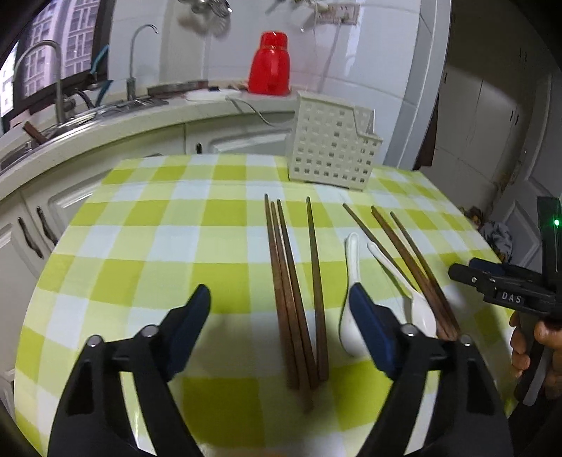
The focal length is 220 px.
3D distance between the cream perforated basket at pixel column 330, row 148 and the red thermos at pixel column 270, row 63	44 cm
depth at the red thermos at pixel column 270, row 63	51 cm
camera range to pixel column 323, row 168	35 cm
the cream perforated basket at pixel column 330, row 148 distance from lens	32 cm
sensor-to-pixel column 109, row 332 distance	13 cm
